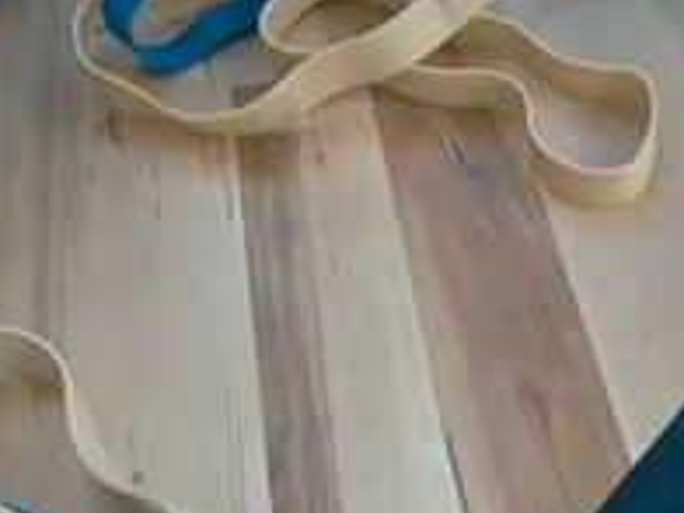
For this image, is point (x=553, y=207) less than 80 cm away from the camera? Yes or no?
Yes

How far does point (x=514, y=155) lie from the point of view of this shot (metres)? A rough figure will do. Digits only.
0.36

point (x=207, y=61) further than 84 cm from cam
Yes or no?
No

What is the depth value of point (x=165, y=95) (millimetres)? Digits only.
398

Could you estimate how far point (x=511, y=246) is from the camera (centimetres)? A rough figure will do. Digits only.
33

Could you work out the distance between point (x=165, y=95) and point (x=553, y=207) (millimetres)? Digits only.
136

